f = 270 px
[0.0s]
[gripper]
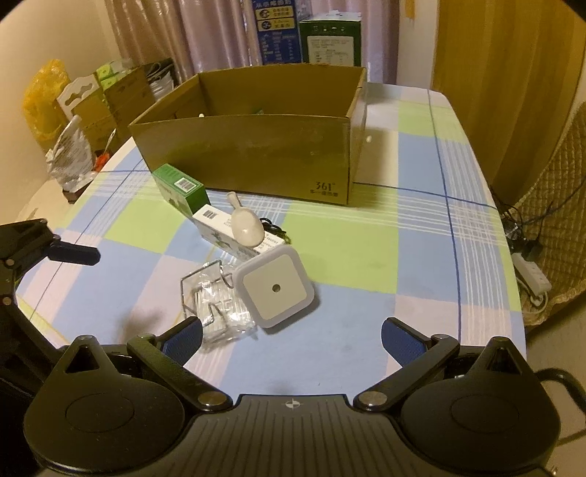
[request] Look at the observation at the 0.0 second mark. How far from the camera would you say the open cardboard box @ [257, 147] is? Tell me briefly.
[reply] 321mm.
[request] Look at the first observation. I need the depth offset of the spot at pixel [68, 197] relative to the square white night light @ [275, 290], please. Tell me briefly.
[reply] My estimate is 685mm.
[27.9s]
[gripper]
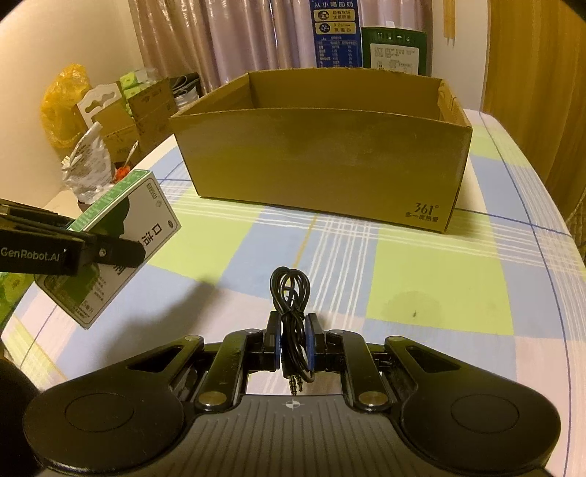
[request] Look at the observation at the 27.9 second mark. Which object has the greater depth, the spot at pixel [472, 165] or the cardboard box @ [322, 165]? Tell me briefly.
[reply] The spot at pixel [472, 165] is the farther one.
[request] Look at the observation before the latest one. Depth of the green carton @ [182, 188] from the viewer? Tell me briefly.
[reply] Maybe 341mm.
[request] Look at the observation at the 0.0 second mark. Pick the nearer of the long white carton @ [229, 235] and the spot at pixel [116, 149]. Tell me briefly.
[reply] Looks like the long white carton @ [229, 235].
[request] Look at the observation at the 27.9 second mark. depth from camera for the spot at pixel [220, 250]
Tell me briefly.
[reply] Roughly 286mm.
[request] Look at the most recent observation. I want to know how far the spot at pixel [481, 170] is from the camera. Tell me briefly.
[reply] Around 315mm.
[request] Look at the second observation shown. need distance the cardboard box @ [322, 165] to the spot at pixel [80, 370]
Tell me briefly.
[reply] Somewhere around 327mm.
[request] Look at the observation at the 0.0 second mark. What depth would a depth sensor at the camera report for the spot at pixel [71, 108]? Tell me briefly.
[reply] Roughly 981mm.
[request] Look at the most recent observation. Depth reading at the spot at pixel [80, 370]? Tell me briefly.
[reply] Its depth is about 207mm.
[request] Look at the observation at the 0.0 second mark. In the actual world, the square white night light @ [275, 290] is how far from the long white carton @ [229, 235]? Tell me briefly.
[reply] 90mm
